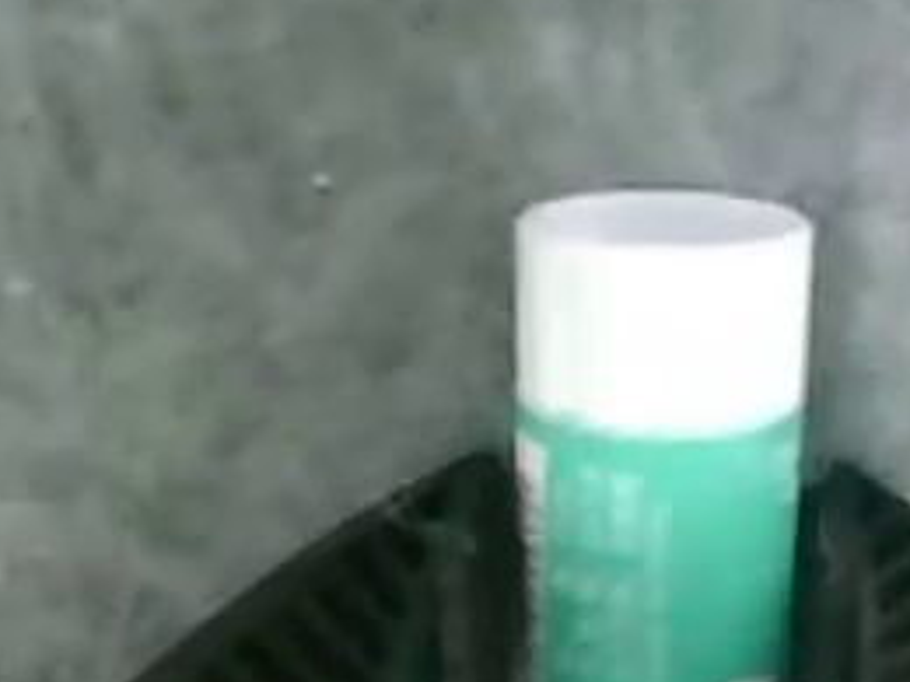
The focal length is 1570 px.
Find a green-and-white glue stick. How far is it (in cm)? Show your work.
Position in the image: (659, 414)
Edge pixels: (534, 642), (786, 646)
Span in pixels = √((786 - 534)² + (646 - 642)²) = 252 px
Actual span ≈ 1.9 cm
Distance = focal length × actual span / span in pixels = 1570 × 1.9 / 252 = 11.8 cm
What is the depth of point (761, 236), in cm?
11.1
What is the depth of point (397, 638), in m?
0.107
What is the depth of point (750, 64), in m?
0.110
